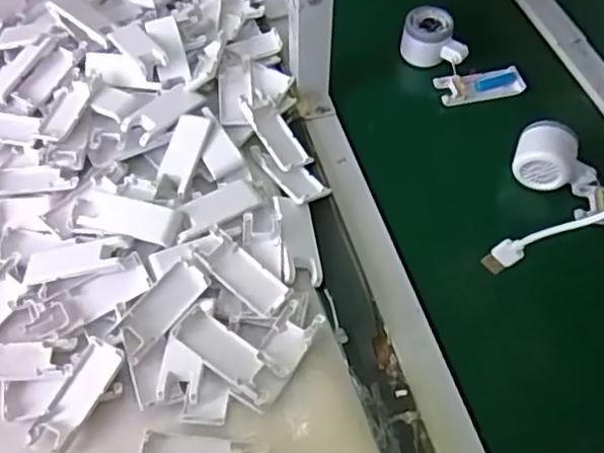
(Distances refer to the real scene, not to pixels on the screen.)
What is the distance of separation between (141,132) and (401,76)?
33.5 centimetres

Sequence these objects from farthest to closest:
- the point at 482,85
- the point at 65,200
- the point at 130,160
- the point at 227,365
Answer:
the point at 482,85 → the point at 130,160 → the point at 65,200 → the point at 227,365

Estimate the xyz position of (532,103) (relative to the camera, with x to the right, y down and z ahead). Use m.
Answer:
(0.272, -0.146, 0.776)

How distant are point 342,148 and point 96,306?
1.061 ft

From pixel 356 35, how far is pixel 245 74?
217 millimetres

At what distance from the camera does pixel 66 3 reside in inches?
32.70

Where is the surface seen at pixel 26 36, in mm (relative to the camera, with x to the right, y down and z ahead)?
(-340, -234, 764)

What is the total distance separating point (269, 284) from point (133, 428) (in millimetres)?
175

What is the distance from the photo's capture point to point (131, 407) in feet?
1.817

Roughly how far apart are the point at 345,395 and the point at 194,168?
286mm

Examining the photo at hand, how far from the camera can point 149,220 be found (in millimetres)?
621

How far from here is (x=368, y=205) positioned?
711 millimetres

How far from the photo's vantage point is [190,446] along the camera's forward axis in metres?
0.533

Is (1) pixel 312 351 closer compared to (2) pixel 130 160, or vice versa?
(1) pixel 312 351

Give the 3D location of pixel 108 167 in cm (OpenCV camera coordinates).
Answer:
(-20.9, -6.3, 67.9)

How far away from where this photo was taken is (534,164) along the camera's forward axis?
2.266 feet

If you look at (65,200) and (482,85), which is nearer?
(65,200)

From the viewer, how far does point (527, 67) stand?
79.5cm

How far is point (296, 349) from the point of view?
58.3cm

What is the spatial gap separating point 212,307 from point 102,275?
0.350 ft

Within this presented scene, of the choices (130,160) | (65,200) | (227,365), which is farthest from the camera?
(130,160)

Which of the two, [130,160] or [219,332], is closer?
[219,332]

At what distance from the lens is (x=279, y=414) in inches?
21.71
